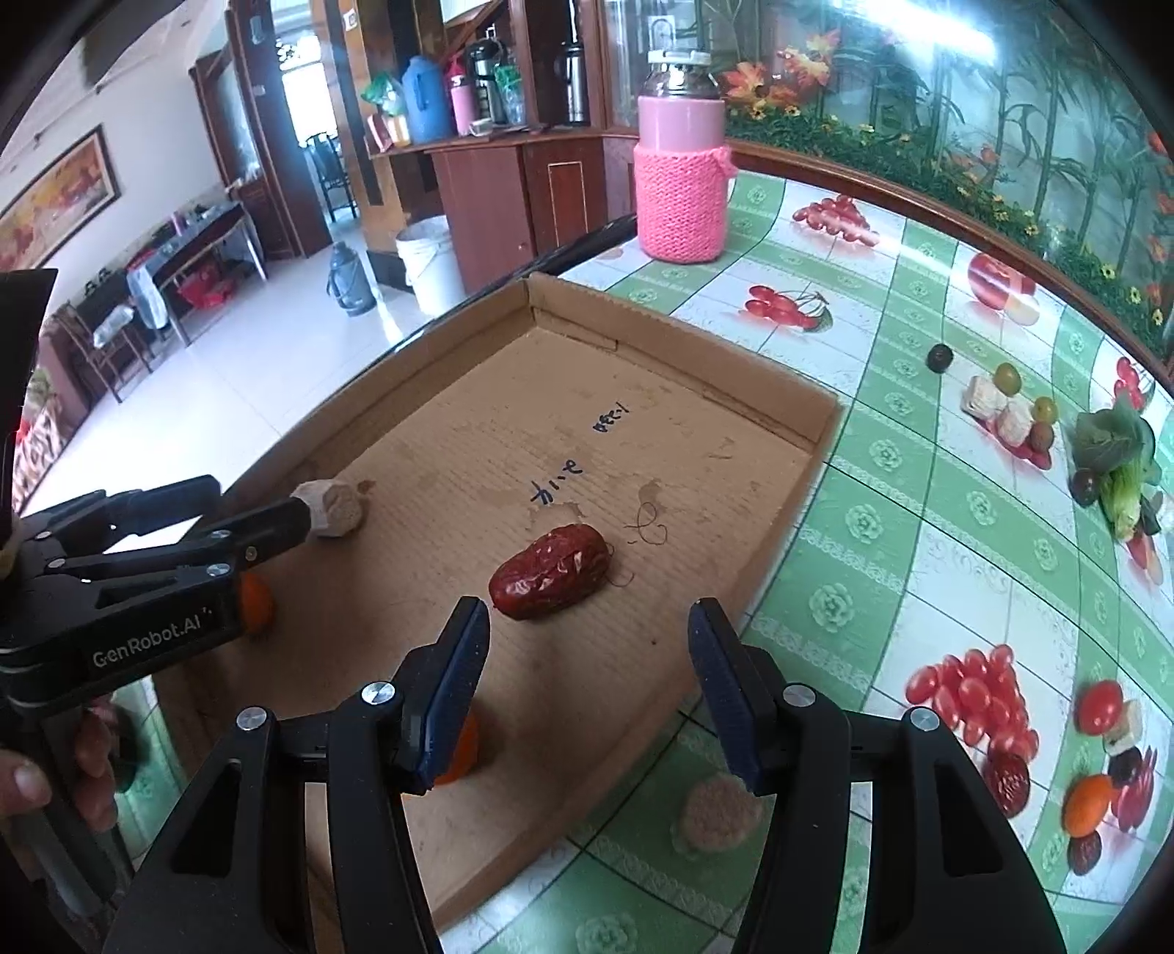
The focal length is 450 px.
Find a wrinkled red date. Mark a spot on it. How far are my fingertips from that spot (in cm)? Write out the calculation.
Where the fingertips would meet: pixel (587, 614), depth ≈ 12.9 cm
Wrinkled red date: pixel (551, 571), depth ≈ 15.1 cm
Ahead = object depth − fingertip depth = 15.1 − 12.9 = 2.2 cm
Right of the fingertips ≈ -1.2 cm
Down from the fingertips ≈ -0.9 cm
Total distance = √(ahead² + right² + down²) = √(2.2² + (-1.2)² + (-0.9)²) = 2.7 cm
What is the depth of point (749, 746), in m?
0.067
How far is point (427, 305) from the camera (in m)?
1.717
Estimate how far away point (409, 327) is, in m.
1.701
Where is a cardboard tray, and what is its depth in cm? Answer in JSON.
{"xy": [734, 382], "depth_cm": 20.8}
